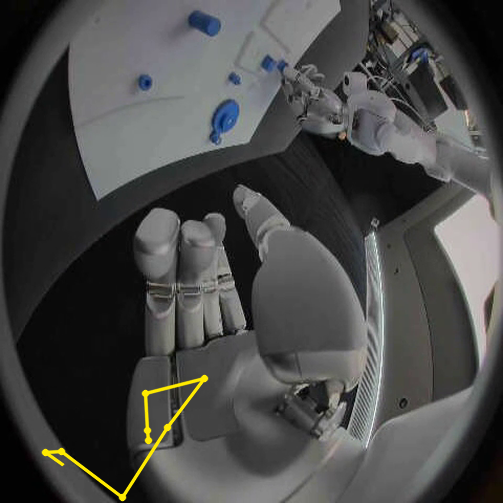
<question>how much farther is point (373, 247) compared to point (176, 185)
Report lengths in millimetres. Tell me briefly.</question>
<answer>Approximately 1460 millimeters.</answer>
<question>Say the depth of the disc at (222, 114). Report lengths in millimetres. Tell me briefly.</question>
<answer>About 205 millimeters.</answer>
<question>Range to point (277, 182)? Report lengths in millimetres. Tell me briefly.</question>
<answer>The camera is 1144 millimeters from point (277, 182).</answer>
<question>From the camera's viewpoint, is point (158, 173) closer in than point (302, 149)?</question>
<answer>Yes.</answer>
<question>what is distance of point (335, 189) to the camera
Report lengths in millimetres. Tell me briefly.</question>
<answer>I'd say 1988 millimeters.</answer>
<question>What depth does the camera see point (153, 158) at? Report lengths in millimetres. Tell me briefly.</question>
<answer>Roughly 180 millimeters.</answer>
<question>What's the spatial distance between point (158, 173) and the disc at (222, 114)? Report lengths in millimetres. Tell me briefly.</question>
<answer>Estimated: 148 millimeters.</answer>
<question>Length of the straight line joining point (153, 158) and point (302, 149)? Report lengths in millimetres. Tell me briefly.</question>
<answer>Around 2149 millimeters.</answer>
